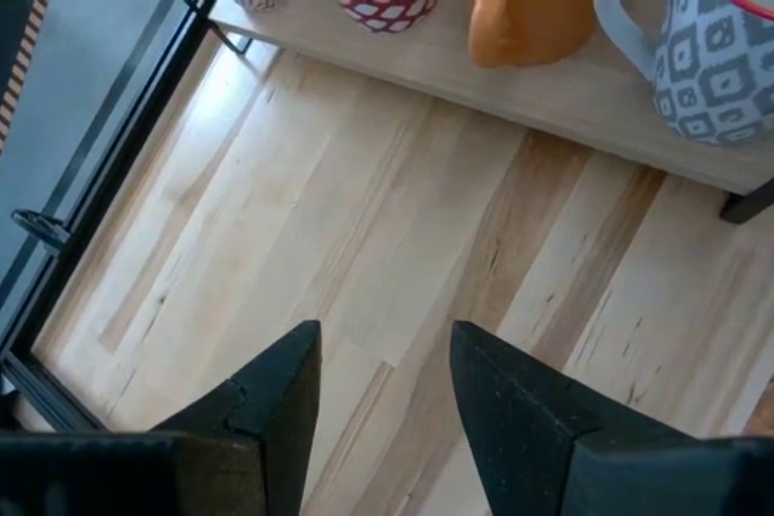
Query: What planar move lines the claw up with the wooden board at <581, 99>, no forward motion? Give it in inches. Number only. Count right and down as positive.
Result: (4.8, -2.1)
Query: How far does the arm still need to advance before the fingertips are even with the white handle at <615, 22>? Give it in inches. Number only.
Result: 5.4
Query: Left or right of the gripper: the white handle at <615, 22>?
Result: right
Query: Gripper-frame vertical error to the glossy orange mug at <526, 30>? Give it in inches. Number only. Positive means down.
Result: -3.4
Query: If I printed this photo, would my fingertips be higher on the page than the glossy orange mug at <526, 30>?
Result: no
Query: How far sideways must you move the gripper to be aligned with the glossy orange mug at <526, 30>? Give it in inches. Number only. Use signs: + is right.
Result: 3.1
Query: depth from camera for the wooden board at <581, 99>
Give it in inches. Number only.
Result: 10.5
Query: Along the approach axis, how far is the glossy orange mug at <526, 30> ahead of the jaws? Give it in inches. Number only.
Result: 6.3
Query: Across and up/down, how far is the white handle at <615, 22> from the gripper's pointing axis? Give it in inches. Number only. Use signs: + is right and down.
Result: (4.3, -3.4)
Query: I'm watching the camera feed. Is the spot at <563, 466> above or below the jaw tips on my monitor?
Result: below
